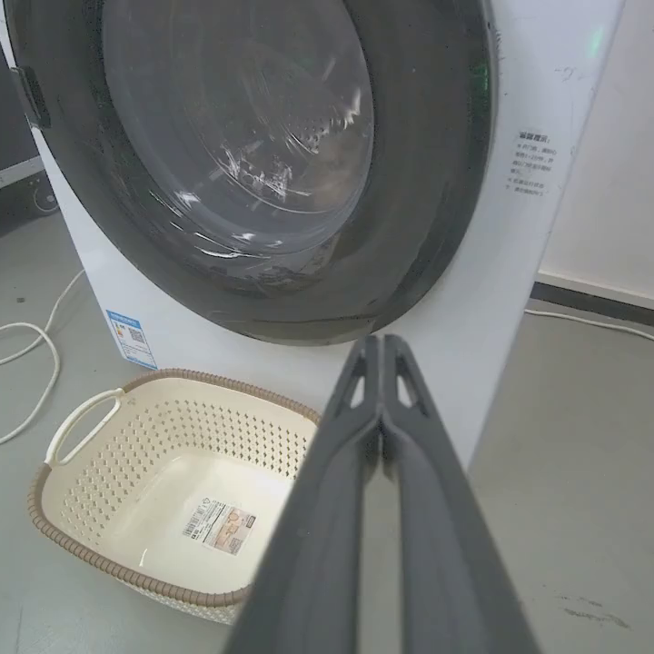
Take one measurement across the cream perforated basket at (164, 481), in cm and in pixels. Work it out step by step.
Physical size ≈ 25.6 cm
Opposite edges: (122, 582), (209, 375)
Size in the image = √((209 − 122)² + (582 − 375)²) = 225 px
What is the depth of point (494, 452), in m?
0.700
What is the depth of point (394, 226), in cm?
37.1
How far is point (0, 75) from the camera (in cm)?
98.2
